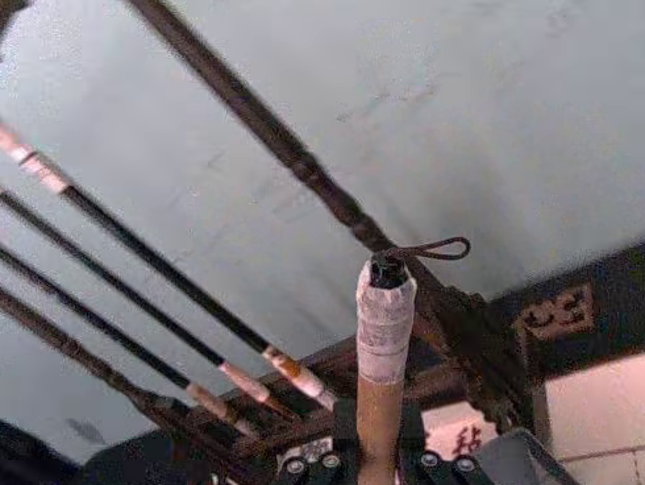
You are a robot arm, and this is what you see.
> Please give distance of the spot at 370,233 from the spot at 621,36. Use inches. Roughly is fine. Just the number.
7
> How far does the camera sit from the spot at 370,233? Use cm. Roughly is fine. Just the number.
24
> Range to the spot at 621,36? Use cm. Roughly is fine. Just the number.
26
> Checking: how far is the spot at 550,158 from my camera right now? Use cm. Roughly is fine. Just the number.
32
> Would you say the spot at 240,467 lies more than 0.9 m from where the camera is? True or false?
false
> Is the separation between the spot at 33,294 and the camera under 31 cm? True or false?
false
